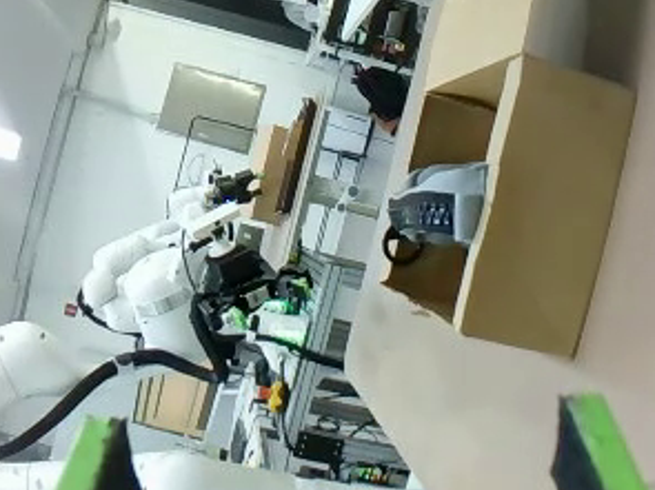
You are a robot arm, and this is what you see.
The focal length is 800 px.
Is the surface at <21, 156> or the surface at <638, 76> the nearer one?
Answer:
The closer one is the surface at <638, 76>.
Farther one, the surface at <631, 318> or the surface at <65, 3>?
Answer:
The surface at <65, 3> is further.
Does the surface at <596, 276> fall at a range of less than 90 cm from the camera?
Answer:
yes
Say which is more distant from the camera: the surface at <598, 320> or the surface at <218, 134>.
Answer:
The surface at <218, 134> is further away.
